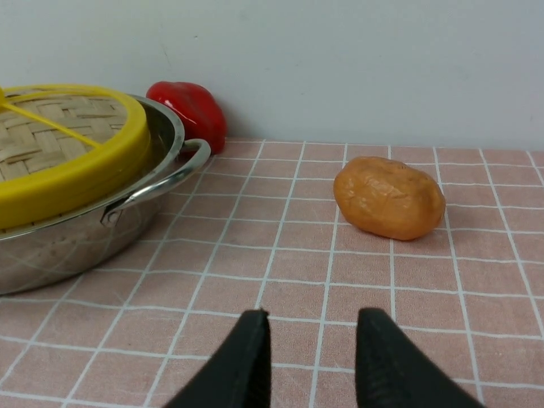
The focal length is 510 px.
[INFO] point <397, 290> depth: 35.0 centimeters
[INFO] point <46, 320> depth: 35.2 centimeters
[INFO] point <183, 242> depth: 42.6 centimeters
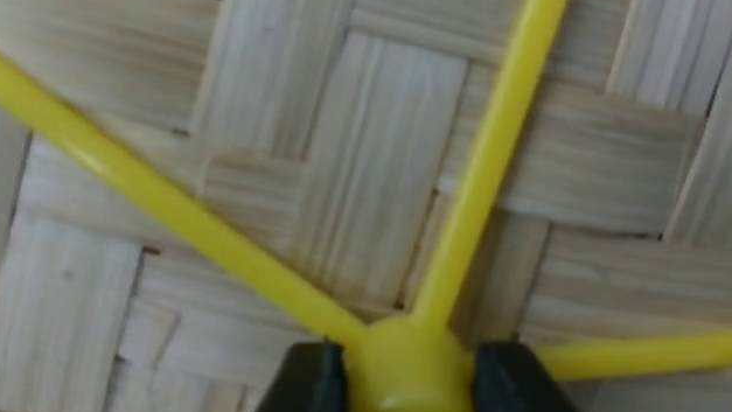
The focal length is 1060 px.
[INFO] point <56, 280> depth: 11.6 centimeters
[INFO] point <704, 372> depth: 12.3 centimeters
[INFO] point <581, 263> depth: 11.6 centimeters
